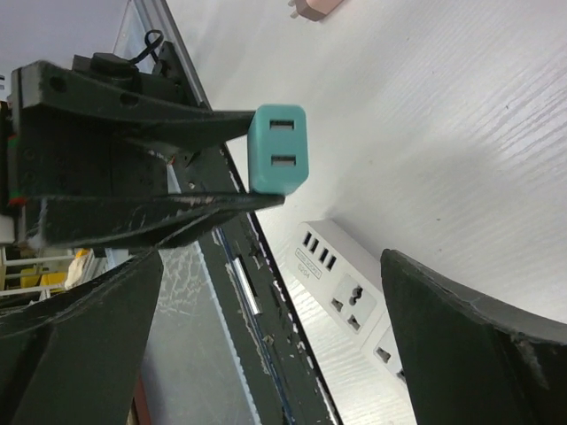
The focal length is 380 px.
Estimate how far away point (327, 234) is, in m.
0.31
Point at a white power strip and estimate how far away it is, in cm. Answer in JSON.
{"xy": [336, 269], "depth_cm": 29.2}
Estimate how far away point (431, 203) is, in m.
0.26
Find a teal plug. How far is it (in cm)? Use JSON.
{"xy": [278, 146], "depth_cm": 18.5}
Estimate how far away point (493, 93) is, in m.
0.23
